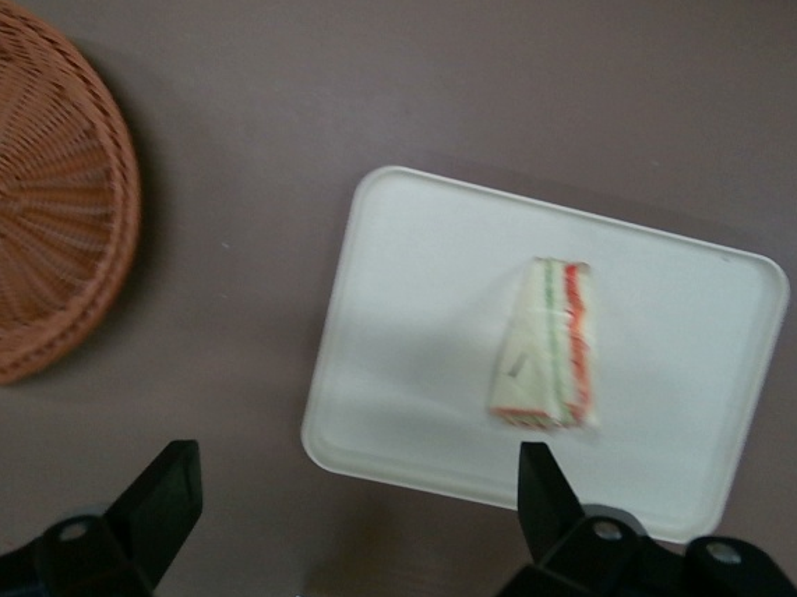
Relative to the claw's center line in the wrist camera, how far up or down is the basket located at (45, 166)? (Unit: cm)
up: 9.3
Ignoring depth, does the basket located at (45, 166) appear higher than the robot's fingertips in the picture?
yes
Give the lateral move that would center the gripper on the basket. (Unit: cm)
left: 27.2
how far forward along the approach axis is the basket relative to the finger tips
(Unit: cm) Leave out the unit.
28.5
